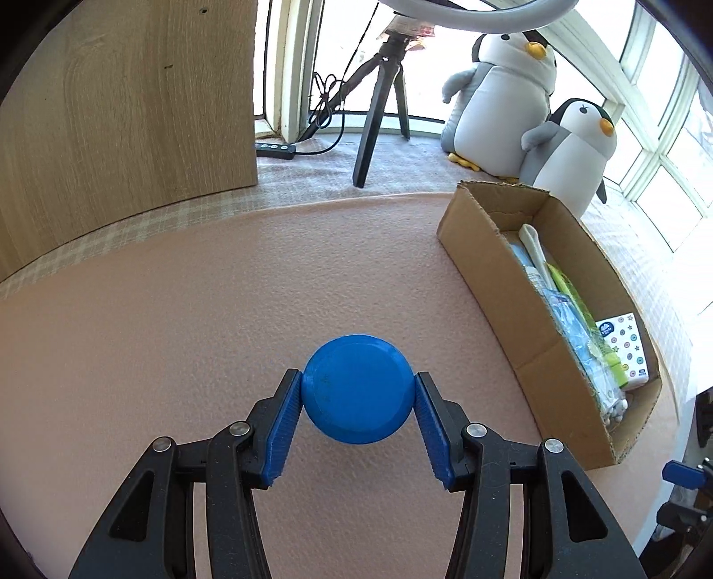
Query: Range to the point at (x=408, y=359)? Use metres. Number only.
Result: 0.183
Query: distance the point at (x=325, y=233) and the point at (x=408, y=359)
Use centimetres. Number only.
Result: 12.8
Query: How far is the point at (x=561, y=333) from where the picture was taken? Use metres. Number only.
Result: 0.137
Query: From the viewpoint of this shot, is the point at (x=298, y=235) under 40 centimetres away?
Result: Yep.
